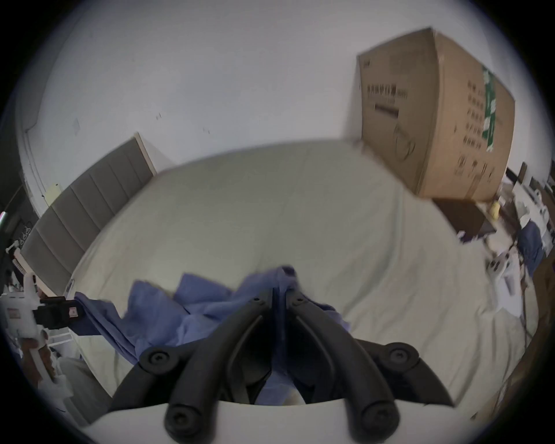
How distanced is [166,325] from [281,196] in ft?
1.388

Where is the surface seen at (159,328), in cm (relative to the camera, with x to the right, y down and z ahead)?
(-22.7, 20.4, 21.8)

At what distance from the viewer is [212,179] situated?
654mm

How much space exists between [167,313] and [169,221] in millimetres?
330

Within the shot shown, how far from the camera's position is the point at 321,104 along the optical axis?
720 mm

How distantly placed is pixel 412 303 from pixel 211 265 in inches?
15.54

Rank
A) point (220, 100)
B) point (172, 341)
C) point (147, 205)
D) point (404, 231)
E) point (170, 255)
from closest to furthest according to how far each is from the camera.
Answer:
point (172, 341) < point (404, 231) < point (170, 255) < point (147, 205) < point (220, 100)

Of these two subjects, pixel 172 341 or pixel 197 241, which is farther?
pixel 197 241

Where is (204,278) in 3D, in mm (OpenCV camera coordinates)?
(-149, 114, 302)

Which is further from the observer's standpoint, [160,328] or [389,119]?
[389,119]

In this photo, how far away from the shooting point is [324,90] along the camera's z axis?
66.2 cm

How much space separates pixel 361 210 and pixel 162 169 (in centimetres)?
137.8

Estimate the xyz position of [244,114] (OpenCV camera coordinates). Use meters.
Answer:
(-0.189, -0.616, 0.795)

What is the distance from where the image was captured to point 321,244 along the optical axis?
1.051ft

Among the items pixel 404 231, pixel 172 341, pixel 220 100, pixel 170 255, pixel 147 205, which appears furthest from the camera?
pixel 220 100

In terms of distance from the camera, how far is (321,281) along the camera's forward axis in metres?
0.265

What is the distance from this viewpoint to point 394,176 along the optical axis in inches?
18.61

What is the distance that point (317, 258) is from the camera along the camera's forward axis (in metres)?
0.299

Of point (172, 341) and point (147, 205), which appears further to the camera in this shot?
point (147, 205)

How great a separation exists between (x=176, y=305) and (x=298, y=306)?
0.966 feet

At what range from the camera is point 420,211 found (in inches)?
13.07

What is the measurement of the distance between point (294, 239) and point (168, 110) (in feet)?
3.762

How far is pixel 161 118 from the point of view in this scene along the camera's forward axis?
2.582 ft
